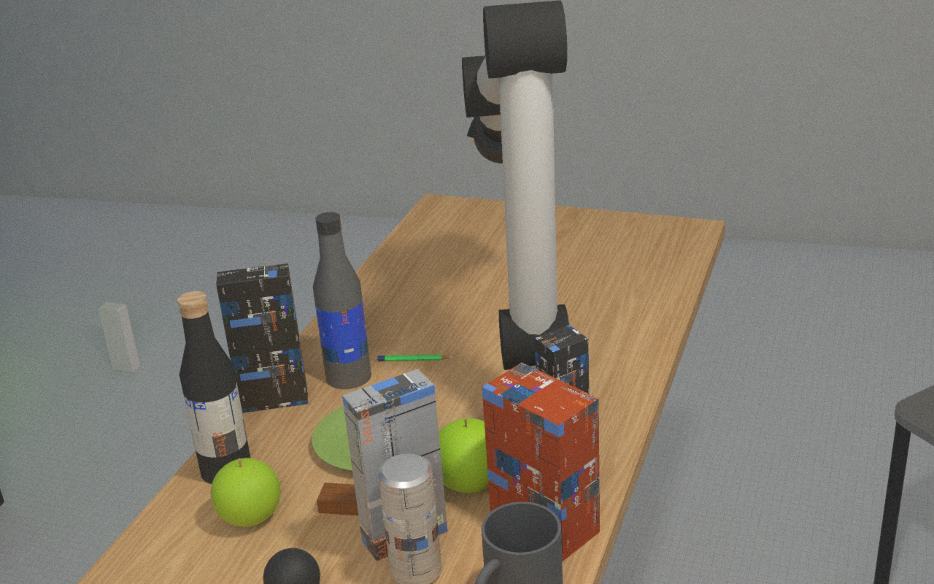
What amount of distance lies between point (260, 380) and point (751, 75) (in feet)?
7.99

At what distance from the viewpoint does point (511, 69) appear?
1.14 m

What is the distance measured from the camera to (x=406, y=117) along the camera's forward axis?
12.663ft

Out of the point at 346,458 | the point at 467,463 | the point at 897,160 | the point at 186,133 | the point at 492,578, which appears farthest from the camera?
the point at 186,133

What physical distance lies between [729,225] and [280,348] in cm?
255.4

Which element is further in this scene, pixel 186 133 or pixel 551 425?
pixel 186 133

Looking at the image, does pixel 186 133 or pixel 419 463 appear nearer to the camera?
pixel 419 463

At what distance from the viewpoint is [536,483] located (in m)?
1.19

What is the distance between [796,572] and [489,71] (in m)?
1.65

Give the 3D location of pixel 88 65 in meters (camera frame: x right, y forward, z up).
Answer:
(-1.317, 4.083, 0.788)

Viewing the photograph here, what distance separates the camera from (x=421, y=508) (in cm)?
113.7

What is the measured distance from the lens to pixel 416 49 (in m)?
3.73

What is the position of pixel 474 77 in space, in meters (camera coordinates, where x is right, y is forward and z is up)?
(0.009, 1.335, 0.245)

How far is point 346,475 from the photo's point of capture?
1.35 meters

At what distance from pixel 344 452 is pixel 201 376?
0.20 meters

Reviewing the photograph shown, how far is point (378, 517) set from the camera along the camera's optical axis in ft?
3.94

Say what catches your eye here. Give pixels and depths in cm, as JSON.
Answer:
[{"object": "box", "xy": [263, 336], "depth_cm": 143.2}]

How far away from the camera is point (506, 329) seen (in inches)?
51.63
